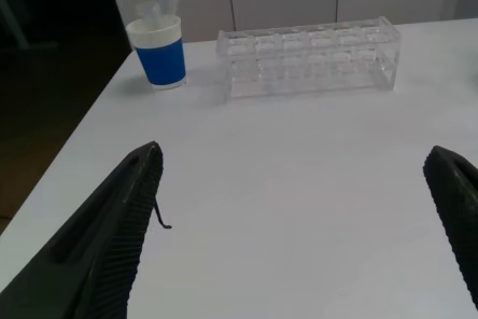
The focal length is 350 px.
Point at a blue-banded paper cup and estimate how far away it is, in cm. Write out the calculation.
Pixel: (157, 44)
Edge pixels: (154, 31), (161, 88)
Span in pixels = sqrt((161 - 154)**2 + (88 - 31)**2) = 57 px
Physical span ~ 8.5 cm
Depth = focal length * physical span / span in pixels = 350 * 8.5 / 57 = 52.2 cm
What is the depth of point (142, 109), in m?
0.49
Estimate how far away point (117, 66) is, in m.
2.56
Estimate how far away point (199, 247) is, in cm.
30.1
